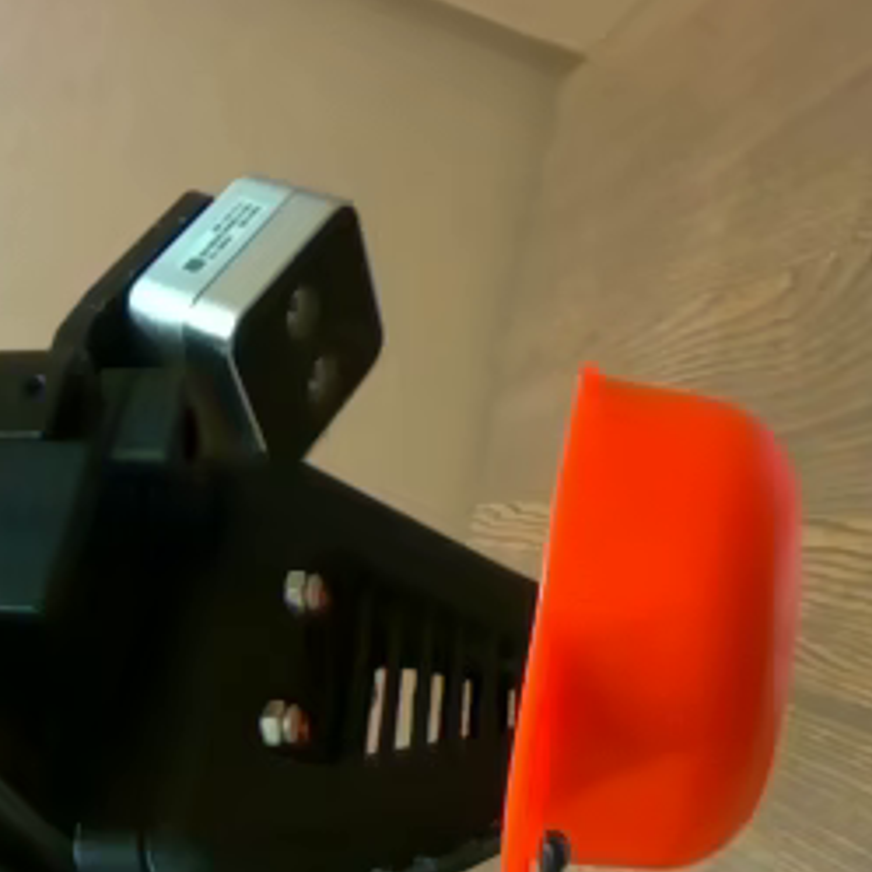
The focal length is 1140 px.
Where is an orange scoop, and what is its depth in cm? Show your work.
Position in the image: (670, 569)
Endpoints: (626, 861), (702, 402)
Apparent span = √((702 - 626)² + (861 - 402)²) = 465 px
Physical span ≈ 5.2 cm
Distance from the camera = focal length × physical span / apparent span = 1140 × 5.2 / 465 = 12.7 cm
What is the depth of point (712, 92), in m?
0.687
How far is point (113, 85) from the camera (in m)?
0.864
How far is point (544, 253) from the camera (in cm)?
94.2
